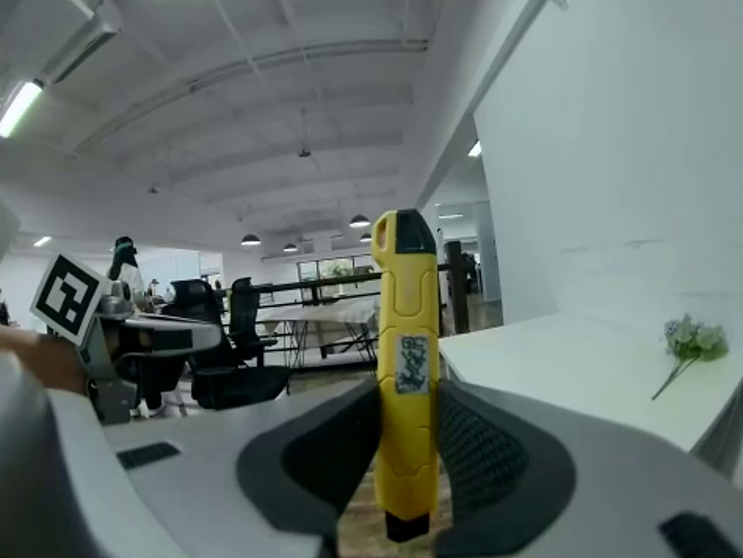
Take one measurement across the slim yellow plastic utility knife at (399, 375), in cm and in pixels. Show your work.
Real size ≈ 2.7 cm
Edges: (378, 376), (438, 375)
Apparent size = √((438 - 378)² + (376 - 375)²) = 60 px
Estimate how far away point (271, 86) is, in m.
2.582
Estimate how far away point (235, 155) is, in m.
4.176
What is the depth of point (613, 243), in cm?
69.2
